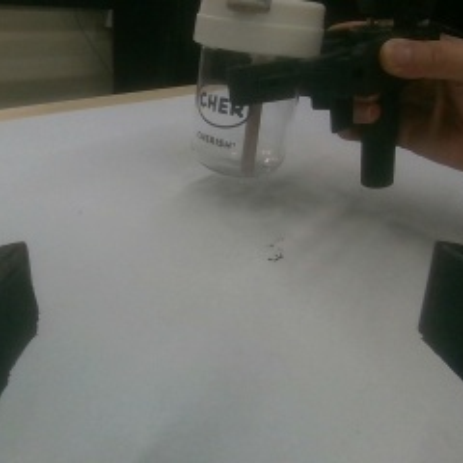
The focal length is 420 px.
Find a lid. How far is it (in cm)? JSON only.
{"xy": [276, 31], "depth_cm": 24.1}
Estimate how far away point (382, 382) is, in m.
0.188
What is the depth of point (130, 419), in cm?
15.9
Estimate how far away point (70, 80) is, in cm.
180.7
